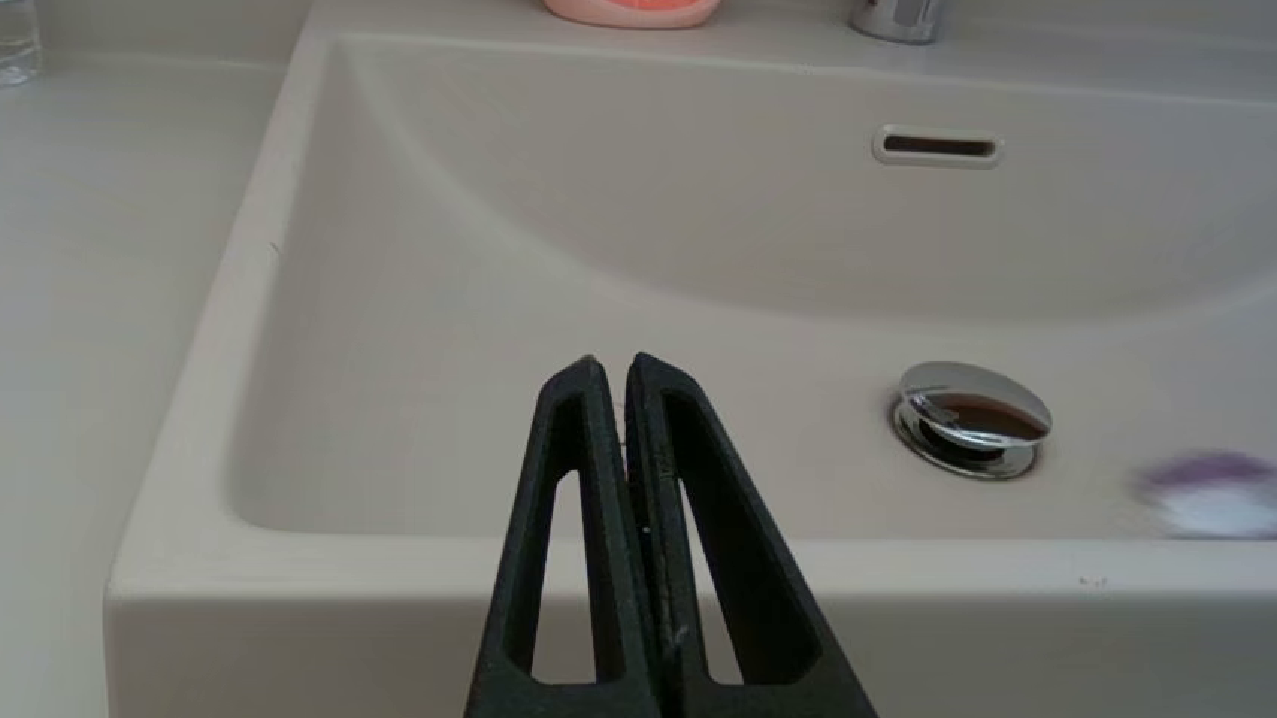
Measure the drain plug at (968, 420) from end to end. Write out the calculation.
True size ~ 6.5 cm
Endpoints: (897, 397), (1040, 444)
Apparent size = sqrt((1040 - 897)**2 + (444 - 397)**2) = 151 px
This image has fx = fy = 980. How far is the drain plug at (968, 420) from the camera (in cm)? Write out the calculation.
Distance = focal length * true size / apparent size = 980 * 6.5 / 151 = 42.2 cm
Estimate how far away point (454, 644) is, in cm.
18.3
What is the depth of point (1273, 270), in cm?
53.4
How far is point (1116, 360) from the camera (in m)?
0.522
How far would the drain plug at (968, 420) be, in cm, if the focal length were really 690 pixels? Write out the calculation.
Distance = focal length * true size / apparent size = 690 * 6.5 / 151 = 29.7 cm
